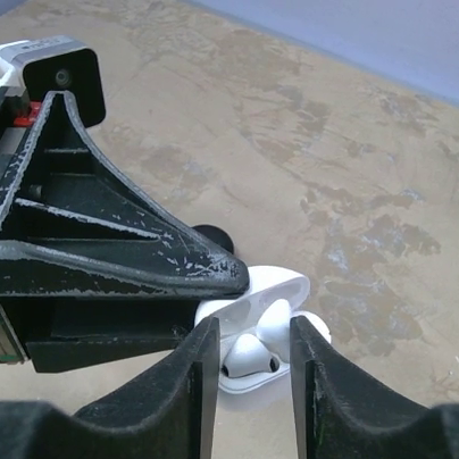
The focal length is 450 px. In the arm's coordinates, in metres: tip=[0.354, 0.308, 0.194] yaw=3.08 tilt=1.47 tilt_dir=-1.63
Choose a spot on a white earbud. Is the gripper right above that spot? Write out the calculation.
White earbud: pixel (248, 357)
Where the gripper would land: (254, 333)
Offset right in the picture ≈ -0.002 m
Offset up in the picture ≈ -0.009 m
Picture right, in the arm's axes = (cos(yaw), sin(yaw)) = (cos(3.08), sin(3.08)) = (-0.998, 0.062)
Picture up, in the arm's axes = (-sin(yaw), cos(yaw)) = (-0.062, -0.998)
Move = offset right * picture right + offset up * picture up = -0.002 * (-0.998, 0.062) + (-0.009) * (-0.062, -0.998) = (0.003, 0.009) m
Goal = tip + move = (0.354, 0.308) + (0.003, 0.009) = (0.357, 0.317) m
Distance to move = sqrt(0.003^2 + 0.009^2) = 0.009 m
Lined up (within 0.02 m)? 0.009 < 0.02, so yes
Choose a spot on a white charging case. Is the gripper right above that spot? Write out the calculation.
White charging case: pixel (274, 283)
Where the gripper would land: (254, 333)
Offset right in the picture ≈ 0.007 m
Offset up in the picture ≈ 0.015 m
Picture right, in the arm's axes = (cos(yaw), sin(yaw)) = (cos(3.08), sin(3.08)) = (-0.998, 0.062)
Picture up, in the arm's axes = (-sin(yaw), cos(yaw)) = (-0.062, -0.998)
Move = offset right * picture right + offset up * picture up = 0.007 * (-0.998, 0.062) + 0.015 * (-0.062, -0.998) = (-0.008, -0.015) m
Goal = tip + move = (0.354, 0.308) + (-0.008, -0.015) = (0.346, 0.293) m
Distance to move = sqrt((-0.008)^2 + (-0.015)^2) = 0.017 m
Lined up (within 0.02 m)? 0.017 < 0.02, so yes
